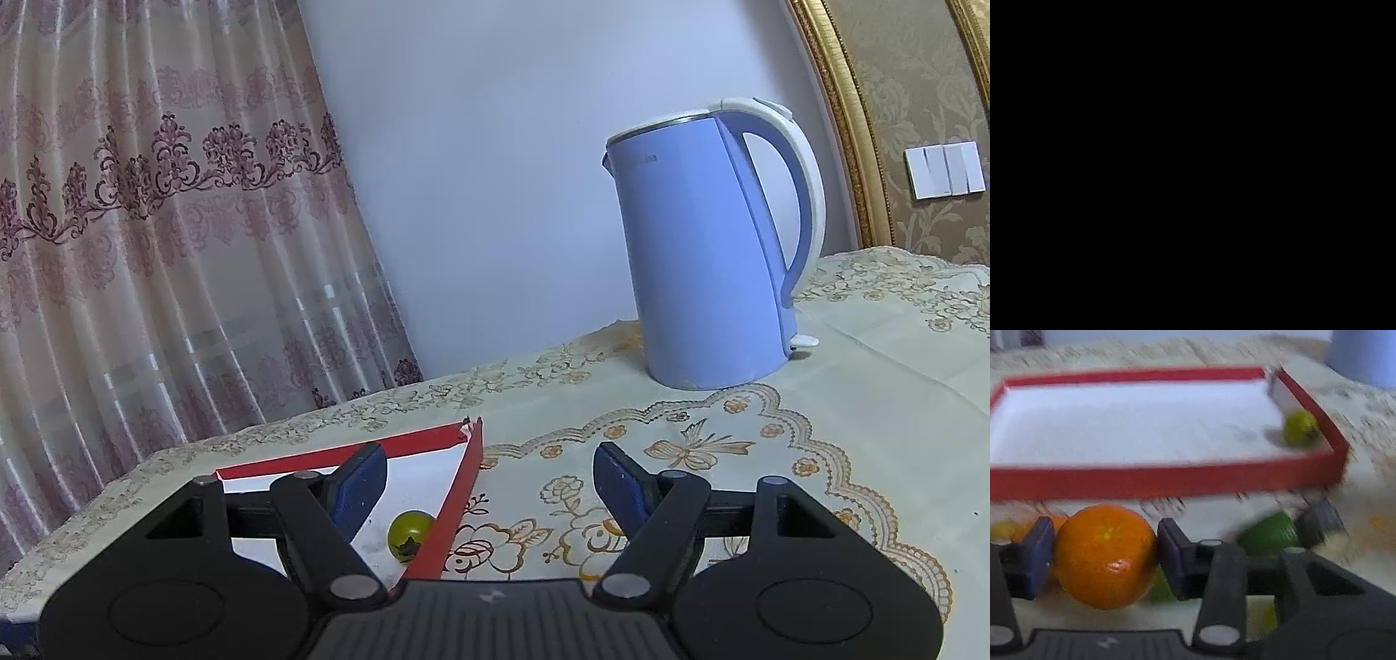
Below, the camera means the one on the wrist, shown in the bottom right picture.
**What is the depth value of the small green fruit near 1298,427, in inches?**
It's about 13.0 inches away.

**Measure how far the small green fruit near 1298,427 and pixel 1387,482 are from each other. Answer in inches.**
Just about 3.9 inches.

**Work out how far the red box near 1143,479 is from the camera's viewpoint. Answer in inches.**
Depth: 10.4 inches.

